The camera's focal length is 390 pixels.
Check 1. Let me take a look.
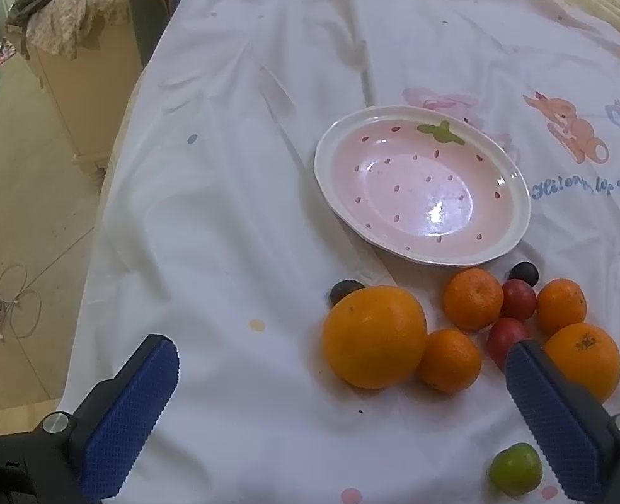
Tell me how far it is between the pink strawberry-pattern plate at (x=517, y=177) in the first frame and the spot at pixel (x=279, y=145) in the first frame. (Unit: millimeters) Approx. 229 millimeters.
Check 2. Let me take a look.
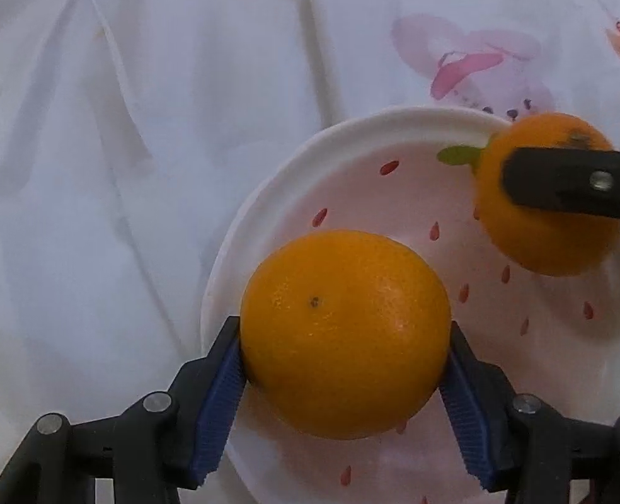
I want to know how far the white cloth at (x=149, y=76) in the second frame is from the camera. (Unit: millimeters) Approx. 171 millimeters.
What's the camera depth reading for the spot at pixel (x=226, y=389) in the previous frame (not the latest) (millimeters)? Approx. 208 millimeters.
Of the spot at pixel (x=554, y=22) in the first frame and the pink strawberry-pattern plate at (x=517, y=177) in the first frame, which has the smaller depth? The pink strawberry-pattern plate at (x=517, y=177) in the first frame.
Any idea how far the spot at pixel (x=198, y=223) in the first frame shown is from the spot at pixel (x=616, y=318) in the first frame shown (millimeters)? Approx. 341 millimeters.
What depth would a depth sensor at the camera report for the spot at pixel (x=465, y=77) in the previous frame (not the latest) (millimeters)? Approx. 451 millimeters.
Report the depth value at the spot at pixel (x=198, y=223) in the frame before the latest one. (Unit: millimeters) Approx. 277 millimeters.
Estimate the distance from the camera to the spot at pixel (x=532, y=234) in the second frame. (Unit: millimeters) Approx. 109 millimeters.
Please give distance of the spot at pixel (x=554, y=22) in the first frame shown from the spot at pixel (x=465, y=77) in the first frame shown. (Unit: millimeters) Approx. 464 millimeters.
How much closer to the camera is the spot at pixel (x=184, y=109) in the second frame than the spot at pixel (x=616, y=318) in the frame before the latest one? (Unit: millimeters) 72 millimeters.
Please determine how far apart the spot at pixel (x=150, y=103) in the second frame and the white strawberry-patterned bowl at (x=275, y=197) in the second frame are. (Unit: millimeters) Approx. 84 millimeters.
